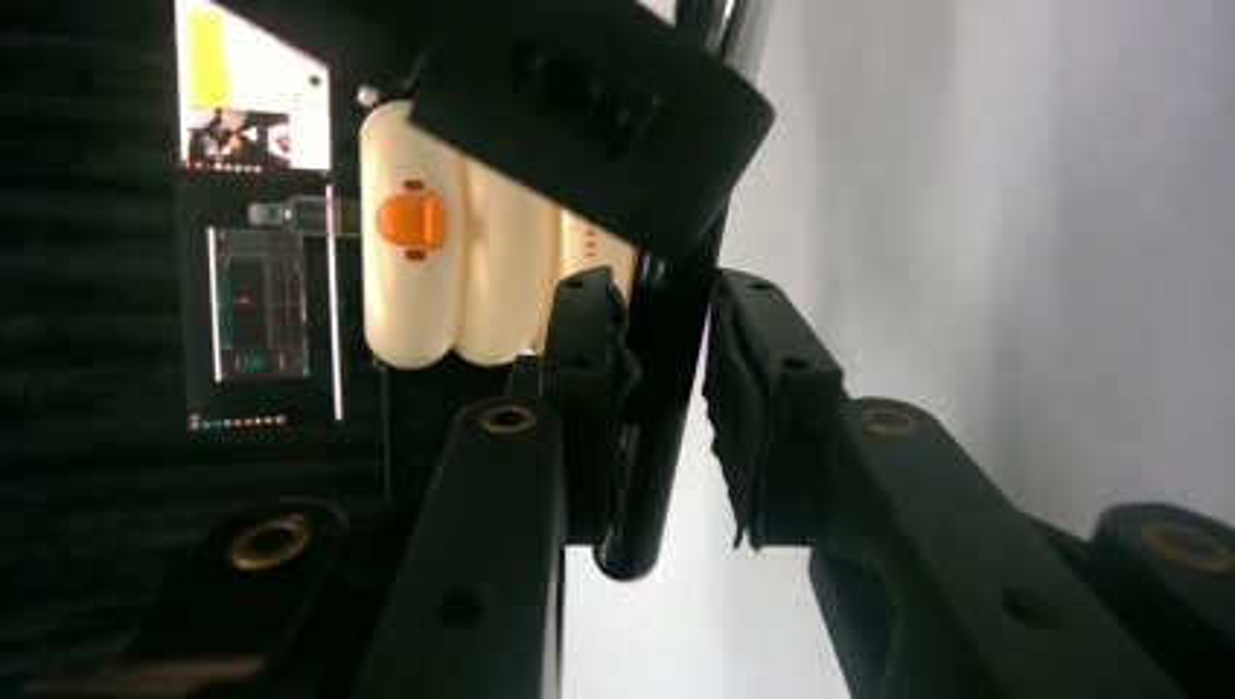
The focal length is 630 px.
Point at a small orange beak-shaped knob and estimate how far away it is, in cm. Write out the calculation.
Location: (415, 211)
Edges: (390, 195), (439, 244)
Span in the image = sqrt((439 - 390)**2 + (244 - 195)**2) = 69 px
Real span ~ 2.2 cm
Depth = focal length * real span / span in the image = 630 * 2.2 / 69 = 20.1 cm
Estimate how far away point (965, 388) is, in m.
0.11
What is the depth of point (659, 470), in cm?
10.4
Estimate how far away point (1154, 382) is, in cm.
8.4
